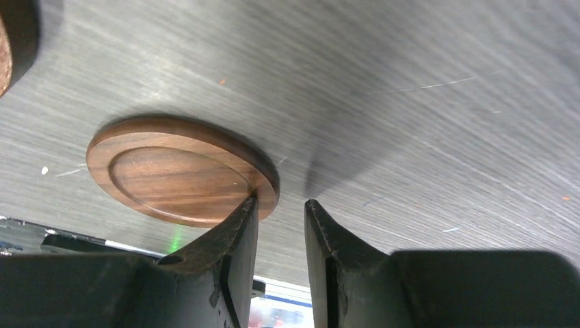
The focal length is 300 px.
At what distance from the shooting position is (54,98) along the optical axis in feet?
0.354

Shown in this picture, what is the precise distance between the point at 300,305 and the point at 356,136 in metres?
0.313

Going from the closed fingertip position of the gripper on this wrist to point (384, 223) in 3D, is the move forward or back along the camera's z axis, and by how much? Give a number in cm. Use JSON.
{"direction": "forward", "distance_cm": 2.4}

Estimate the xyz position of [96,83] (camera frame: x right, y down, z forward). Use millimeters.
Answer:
(-65, -29, 100)

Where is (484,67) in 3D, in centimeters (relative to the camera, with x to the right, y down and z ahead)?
(5.7, -2.9, 8.4)

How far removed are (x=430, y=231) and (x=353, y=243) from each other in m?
0.113

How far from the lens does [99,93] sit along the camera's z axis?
104 mm

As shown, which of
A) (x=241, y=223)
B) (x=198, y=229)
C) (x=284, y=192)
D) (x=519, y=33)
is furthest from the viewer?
(x=198, y=229)

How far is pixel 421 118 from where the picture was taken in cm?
10.2

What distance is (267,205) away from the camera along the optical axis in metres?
0.152

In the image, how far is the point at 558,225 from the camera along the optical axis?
15.8 cm

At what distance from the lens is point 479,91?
0.299 ft

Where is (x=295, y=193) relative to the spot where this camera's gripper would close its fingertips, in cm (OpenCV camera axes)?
(0.7, -0.5, 0.2)

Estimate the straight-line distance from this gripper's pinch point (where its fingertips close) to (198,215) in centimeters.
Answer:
5.0

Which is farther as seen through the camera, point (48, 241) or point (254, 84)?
point (48, 241)

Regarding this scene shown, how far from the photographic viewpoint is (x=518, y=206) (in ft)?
0.477

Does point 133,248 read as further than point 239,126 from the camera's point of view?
Yes

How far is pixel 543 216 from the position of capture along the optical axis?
0.499ft

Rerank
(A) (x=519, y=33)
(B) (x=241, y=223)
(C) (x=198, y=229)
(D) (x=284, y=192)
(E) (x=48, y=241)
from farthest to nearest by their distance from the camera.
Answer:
(E) (x=48, y=241) → (C) (x=198, y=229) → (D) (x=284, y=192) → (B) (x=241, y=223) → (A) (x=519, y=33)

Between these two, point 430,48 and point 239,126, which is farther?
point 239,126

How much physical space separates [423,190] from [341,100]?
7.2 cm

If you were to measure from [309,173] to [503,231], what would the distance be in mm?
125

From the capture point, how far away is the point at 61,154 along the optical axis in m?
0.139

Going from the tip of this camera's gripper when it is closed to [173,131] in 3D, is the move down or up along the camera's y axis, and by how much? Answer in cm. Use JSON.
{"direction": "up", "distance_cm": 3.2}

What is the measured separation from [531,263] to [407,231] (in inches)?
6.14

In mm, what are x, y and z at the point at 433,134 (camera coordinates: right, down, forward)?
(54, -12, 108)

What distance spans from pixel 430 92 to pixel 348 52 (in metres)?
0.031
